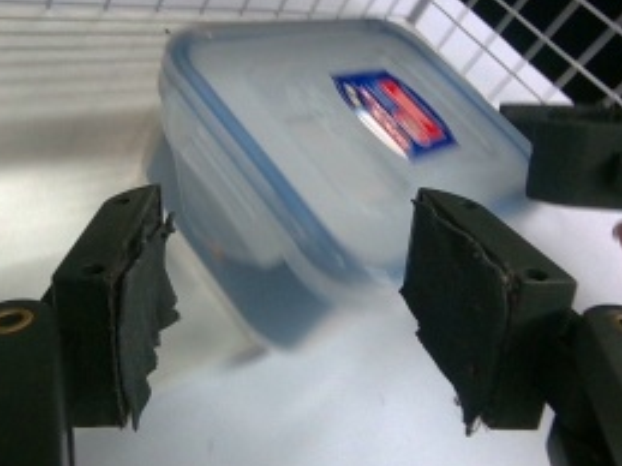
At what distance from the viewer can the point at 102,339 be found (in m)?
0.067

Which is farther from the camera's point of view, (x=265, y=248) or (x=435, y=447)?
(x=435, y=447)

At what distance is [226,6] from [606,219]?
0.271 m

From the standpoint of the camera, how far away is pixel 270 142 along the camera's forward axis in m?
0.116

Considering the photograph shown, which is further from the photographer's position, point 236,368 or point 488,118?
point 488,118

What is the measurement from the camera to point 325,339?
18.5 cm

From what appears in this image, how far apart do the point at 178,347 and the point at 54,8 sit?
0.495ft

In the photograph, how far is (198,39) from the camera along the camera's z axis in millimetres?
132

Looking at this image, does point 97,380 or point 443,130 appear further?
point 443,130

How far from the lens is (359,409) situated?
175 millimetres

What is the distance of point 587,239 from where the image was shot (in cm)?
32.9

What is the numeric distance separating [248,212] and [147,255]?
0.128ft

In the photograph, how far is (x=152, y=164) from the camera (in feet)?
0.534

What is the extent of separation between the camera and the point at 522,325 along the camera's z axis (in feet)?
0.238

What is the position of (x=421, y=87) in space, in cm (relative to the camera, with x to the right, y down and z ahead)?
(3.7, -5.0, 18.3)

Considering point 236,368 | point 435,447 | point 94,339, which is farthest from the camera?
point 435,447

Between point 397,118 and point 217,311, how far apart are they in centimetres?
7.9

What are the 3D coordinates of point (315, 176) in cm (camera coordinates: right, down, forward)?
(0.1, -1.3, 11.6)

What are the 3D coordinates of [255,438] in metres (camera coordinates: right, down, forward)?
(-0.016, 0.059, 0.151)

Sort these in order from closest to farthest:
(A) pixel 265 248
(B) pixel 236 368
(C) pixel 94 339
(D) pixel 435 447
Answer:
(C) pixel 94 339
(A) pixel 265 248
(B) pixel 236 368
(D) pixel 435 447

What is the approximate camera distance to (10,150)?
0.147 meters

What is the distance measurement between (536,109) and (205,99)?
0.149m

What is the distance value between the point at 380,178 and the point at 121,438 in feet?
0.307
